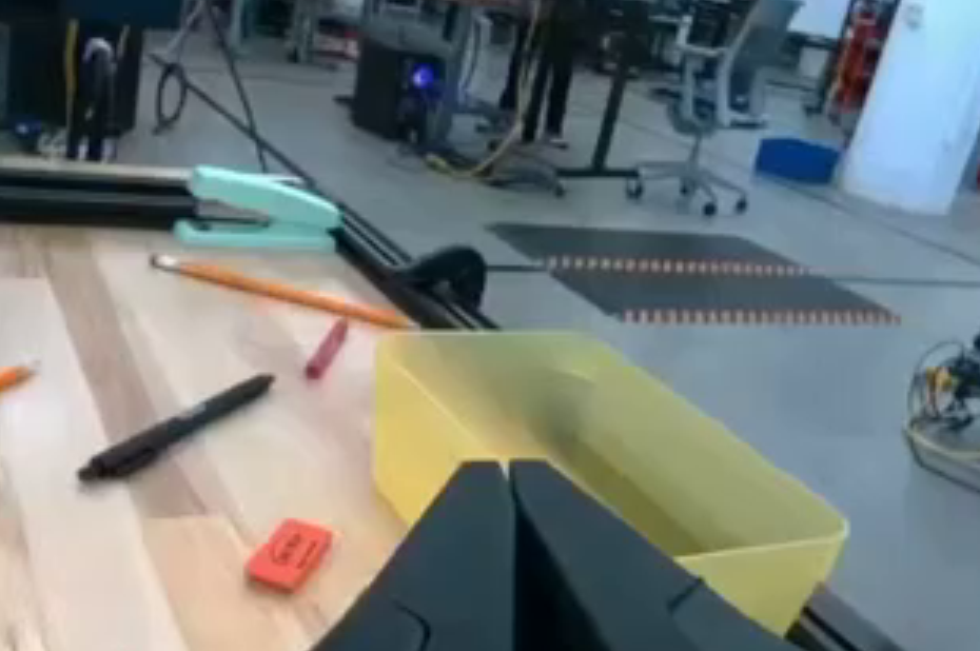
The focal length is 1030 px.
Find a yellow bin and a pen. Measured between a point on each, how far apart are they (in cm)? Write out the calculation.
Yellow bin: pixel (485, 393), depth ≈ 51.8 cm
Pen: pixel (140, 450), depth ≈ 46.2 cm
Difference in the image plane ≈ 16.2 cm
Depth difference = 51.8 - 46.2 = 5.6 cm
Straight-line distance = √(difference in the image plane² + depth difference²) = √(16.2² + 5.6²) = 17.1 cm
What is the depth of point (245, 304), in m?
0.662
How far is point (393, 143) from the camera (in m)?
4.830
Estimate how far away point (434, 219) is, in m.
3.939
